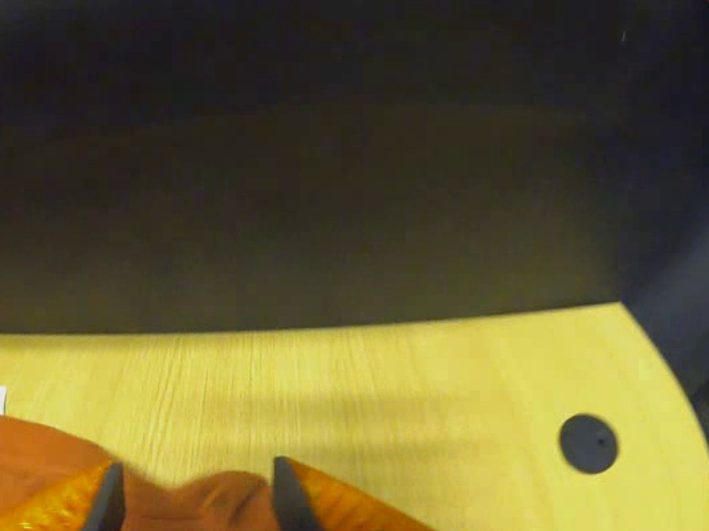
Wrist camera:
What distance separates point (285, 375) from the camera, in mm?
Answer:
277 mm
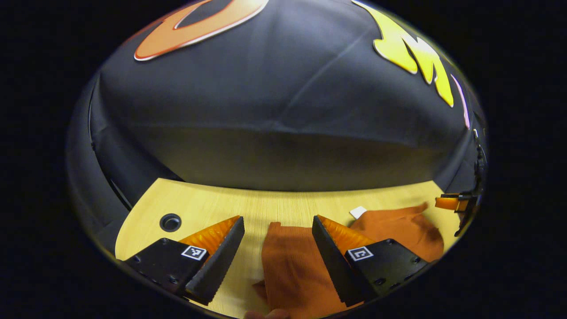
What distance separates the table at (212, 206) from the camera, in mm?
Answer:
281 mm
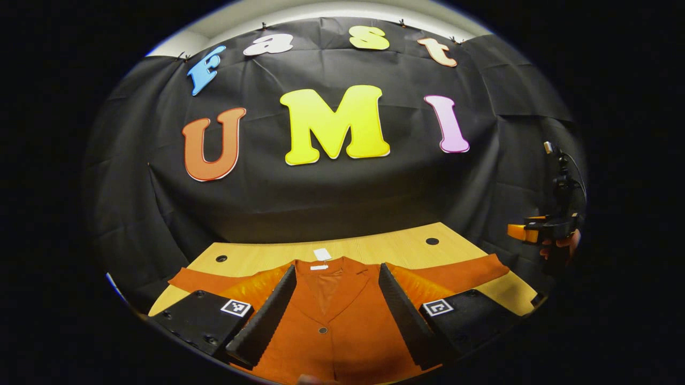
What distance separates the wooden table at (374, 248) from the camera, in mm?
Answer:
572 mm
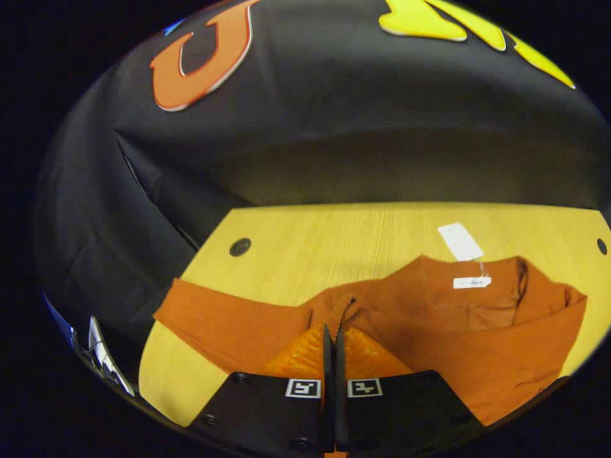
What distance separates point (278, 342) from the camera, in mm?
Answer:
226 mm
